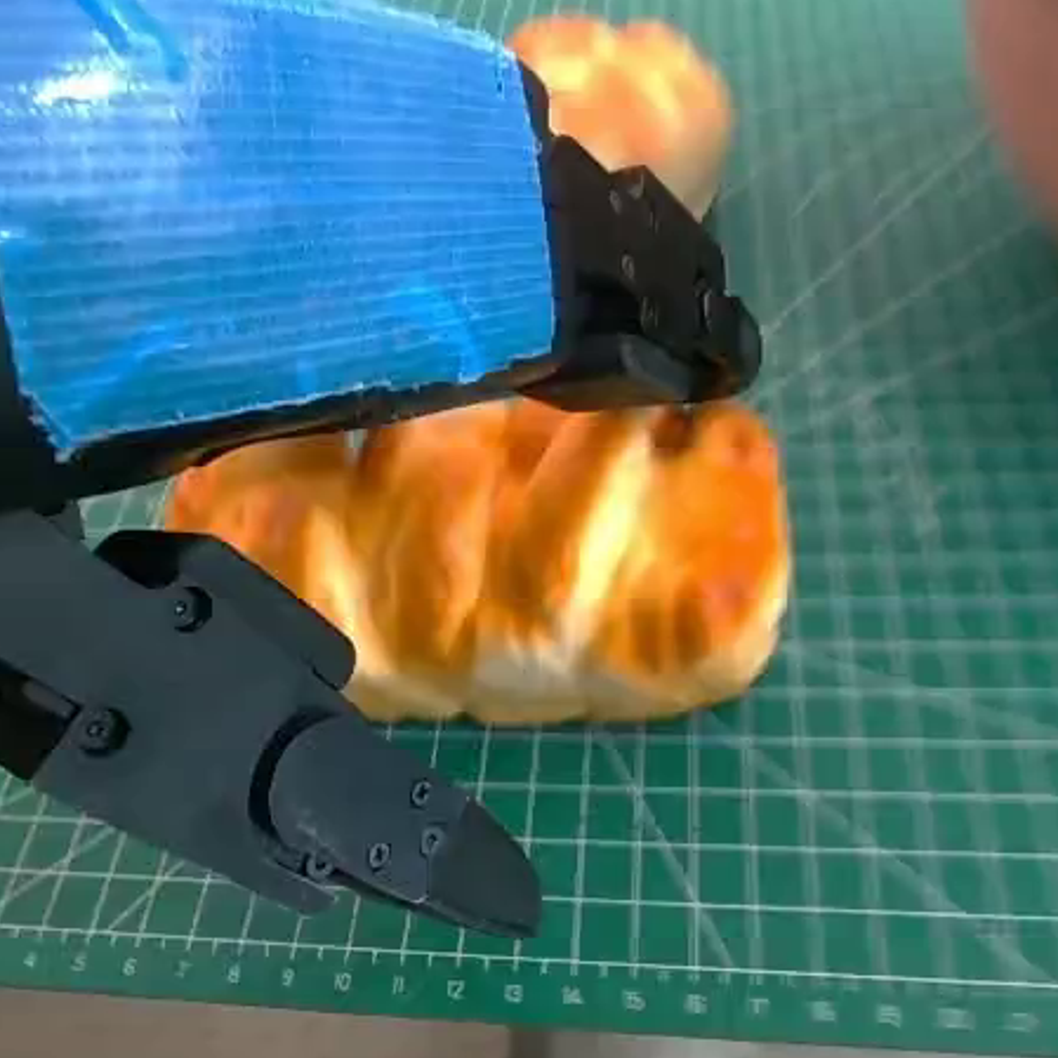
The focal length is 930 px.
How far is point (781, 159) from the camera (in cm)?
26.2
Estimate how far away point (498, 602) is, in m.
0.141
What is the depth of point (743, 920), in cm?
14.6
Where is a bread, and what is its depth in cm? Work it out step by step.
Position in the image: (637, 93)
Opposite edges: (519, 31), (727, 146)
Size in the image = √((727 − 519)² + (146 − 31)²) = 238 px
Actual size ≈ 5.9 cm
Depth = focal length × actual size ÷ size in the image = 930 × 5.9 ÷ 238 = 23.1 cm
